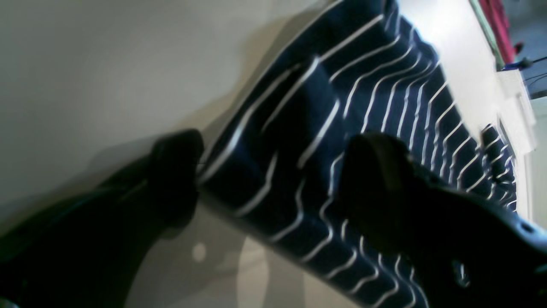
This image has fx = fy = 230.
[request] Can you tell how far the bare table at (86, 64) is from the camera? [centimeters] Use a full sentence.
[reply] The bare table at (86, 64) is at a depth of 8.2 centimeters.
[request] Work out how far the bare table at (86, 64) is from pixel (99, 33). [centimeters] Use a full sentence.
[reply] The actual distance between the bare table at (86, 64) and pixel (99, 33) is close to 1.4 centimeters.
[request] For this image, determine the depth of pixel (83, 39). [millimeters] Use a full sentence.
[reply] In this image, the depth of pixel (83, 39) is roughly 83 millimeters.
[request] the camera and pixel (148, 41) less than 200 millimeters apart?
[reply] Yep
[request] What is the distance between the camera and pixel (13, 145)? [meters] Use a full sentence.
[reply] From where the picture was taken, pixel (13, 145) is about 0.070 meters away.
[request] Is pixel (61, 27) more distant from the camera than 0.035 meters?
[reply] Yep
